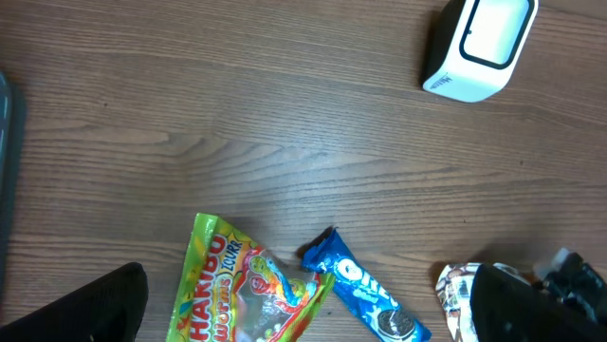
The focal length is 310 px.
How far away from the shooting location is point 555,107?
453mm

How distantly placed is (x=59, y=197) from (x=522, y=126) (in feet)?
1.951

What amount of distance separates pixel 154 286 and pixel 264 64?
28.6 centimetres

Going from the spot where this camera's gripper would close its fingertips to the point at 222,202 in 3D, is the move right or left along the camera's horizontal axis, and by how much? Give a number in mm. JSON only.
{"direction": "left", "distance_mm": 95}

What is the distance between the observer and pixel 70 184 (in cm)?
32.9

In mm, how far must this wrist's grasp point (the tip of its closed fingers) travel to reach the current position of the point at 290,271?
276

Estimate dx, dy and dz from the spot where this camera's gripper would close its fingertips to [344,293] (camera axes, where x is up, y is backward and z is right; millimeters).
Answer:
(-104, -255, 46)

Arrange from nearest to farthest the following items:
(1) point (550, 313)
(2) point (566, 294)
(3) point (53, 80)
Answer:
(1) point (550, 313) → (2) point (566, 294) → (3) point (53, 80)

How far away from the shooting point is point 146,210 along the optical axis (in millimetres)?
342

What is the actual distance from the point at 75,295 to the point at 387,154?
0.369 m

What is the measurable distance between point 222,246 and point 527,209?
0.422m

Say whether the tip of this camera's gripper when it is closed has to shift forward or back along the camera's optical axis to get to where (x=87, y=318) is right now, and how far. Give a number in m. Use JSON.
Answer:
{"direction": "back", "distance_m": 0.025}

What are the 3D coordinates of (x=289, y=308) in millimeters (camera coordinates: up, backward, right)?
(-139, -316, -16)

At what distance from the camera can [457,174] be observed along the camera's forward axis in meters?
0.417

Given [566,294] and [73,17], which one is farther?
[73,17]

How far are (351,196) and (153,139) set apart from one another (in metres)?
0.243

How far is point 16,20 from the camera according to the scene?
0.326 meters

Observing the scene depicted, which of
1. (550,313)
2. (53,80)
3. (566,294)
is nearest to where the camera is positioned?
(550,313)

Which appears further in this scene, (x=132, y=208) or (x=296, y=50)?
(x=296, y=50)

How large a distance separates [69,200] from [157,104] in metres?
0.139

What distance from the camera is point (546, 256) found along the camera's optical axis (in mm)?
440

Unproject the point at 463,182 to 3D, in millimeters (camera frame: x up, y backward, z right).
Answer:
(-14, -419, 216)

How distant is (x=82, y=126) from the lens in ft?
1.094

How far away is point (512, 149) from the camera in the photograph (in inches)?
17.15

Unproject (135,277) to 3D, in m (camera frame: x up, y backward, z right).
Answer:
(-0.031, -0.089, -0.050)

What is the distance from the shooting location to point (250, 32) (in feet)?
1.220
